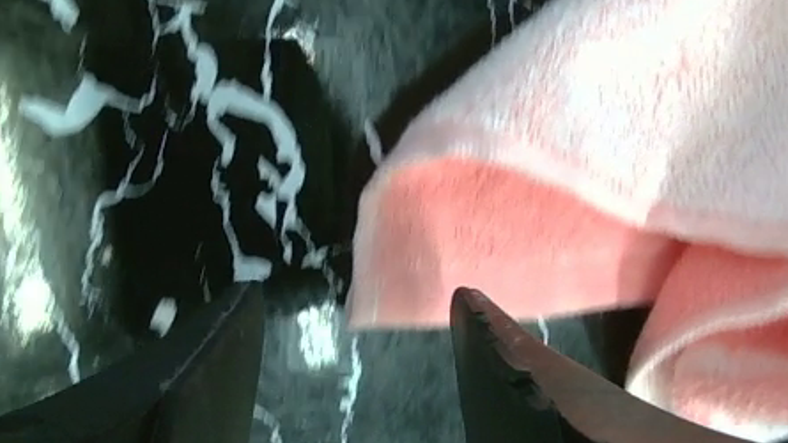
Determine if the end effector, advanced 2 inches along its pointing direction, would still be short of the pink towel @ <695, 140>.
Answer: no
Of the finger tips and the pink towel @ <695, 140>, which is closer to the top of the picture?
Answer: the pink towel @ <695, 140>
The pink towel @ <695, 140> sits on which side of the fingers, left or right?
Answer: right
